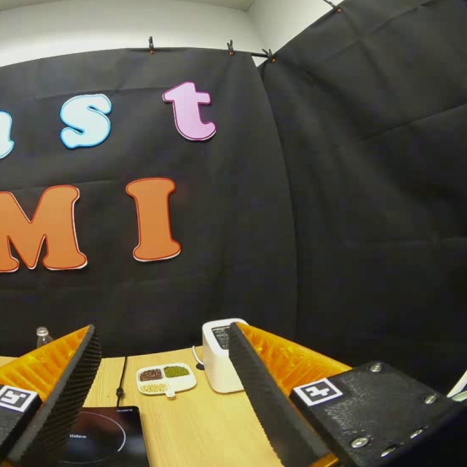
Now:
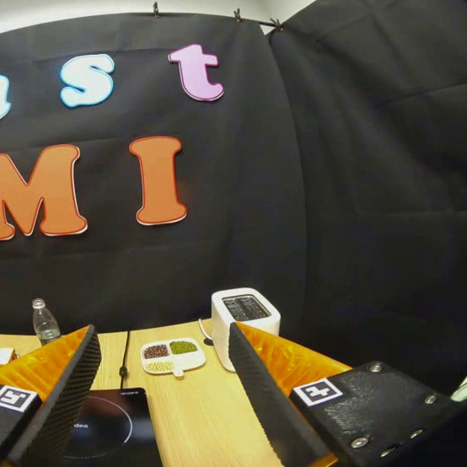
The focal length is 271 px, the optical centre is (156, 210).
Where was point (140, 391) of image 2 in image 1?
[134, 409]
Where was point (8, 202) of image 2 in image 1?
[13, 238]
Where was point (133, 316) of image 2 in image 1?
[131, 344]
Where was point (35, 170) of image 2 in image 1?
[38, 209]
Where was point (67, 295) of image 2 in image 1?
[68, 324]
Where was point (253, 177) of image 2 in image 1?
[244, 213]
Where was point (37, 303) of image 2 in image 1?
[41, 331]
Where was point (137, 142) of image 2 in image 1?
[133, 184]
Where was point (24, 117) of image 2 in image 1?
[27, 156]
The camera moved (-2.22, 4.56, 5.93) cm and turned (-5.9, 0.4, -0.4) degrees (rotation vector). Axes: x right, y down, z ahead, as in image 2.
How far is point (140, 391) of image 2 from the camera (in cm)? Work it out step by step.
In image 1: (134, 409)
Lens distortion: too large to triangulate
Depth ≈ 41.1 cm
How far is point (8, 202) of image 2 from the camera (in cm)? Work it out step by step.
In image 1: (13, 238)
Lens distortion: too large to triangulate
Depth ≈ 76.1 cm
